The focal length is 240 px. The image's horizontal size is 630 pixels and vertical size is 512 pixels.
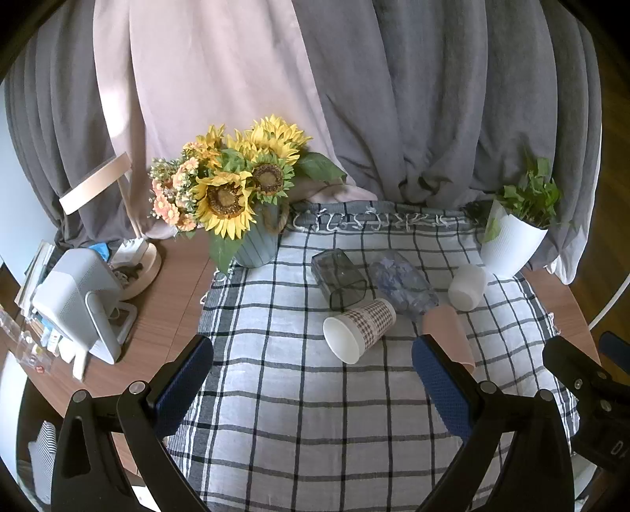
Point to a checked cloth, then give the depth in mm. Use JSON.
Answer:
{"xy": [299, 398], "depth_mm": 299}

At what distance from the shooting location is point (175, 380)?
0.069 m

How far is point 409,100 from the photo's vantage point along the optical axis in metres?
0.346

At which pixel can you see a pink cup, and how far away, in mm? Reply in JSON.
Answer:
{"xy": [449, 335], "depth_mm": 281}

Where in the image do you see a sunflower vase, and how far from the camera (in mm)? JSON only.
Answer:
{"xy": [243, 189], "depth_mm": 273}

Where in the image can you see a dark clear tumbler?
(338, 278)

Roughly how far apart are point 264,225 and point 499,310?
18.64 inches

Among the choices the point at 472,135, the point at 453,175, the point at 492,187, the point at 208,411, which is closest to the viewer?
the point at 208,411

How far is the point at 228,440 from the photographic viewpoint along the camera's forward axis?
0.829 ft

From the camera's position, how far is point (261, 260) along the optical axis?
0.472 meters

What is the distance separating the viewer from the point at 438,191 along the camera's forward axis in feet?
1.582

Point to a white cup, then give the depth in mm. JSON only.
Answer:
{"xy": [467, 286], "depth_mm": 343}

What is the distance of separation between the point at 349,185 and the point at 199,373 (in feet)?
1.855

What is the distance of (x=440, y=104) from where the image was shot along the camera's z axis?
0.347 metres

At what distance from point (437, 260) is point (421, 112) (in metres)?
0.309

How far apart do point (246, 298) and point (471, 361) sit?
1.238 feet

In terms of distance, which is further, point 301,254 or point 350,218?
point 350,218

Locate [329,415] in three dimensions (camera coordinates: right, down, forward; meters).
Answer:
(0.023, 0.196, 0.279)

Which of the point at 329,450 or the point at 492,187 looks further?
the point at 492,187

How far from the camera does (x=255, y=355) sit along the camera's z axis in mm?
345

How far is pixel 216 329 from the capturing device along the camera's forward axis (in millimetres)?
380

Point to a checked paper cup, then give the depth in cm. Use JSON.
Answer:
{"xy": [360, 327], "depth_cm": 30.1}

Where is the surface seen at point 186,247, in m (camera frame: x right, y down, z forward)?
(-0.318, -0.052, 0.556)
